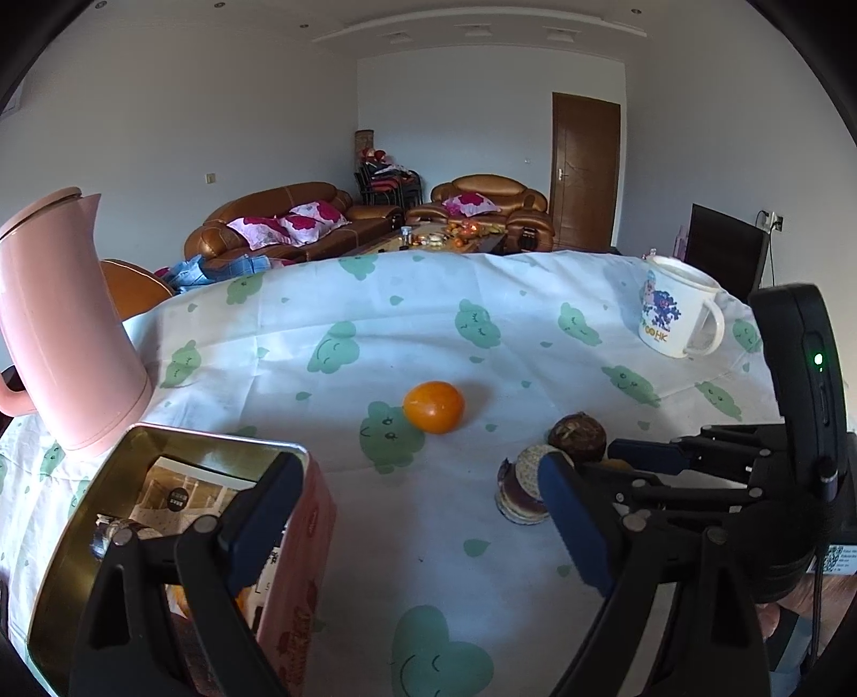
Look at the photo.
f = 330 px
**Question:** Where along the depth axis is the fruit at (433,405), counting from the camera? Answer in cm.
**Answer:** Approximately 20.7 cm.

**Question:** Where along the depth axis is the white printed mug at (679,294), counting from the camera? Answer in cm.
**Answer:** Approximately 25.5 cm.

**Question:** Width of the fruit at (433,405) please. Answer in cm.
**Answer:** Approximately 4.0 cm.

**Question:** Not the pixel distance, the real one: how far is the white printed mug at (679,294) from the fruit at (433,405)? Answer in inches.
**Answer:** Approximately 11.2 in.

